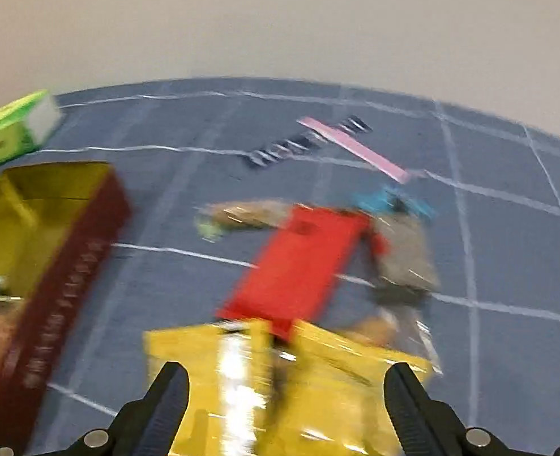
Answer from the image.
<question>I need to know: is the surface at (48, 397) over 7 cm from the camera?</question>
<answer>yes</answer>
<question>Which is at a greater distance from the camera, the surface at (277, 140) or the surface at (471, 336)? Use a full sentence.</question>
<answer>Seen from the camera, of the surface at (277, 140) and the surface at (471, 336) the further one is the surface at (277, 140).</answer>
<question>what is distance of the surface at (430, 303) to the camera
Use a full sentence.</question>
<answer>The depth of the surface at (430, 303) is 22 cm.</answer>
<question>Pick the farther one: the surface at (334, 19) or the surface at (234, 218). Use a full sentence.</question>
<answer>Of the surface at (334, 19) and the surface at (234, 218), the one with the larger depth is the surface at (334, 19).</answer>
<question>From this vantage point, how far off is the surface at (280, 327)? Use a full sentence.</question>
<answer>Looking through the camera, the surface at (280, 327) is about 19 cm away.</answer>
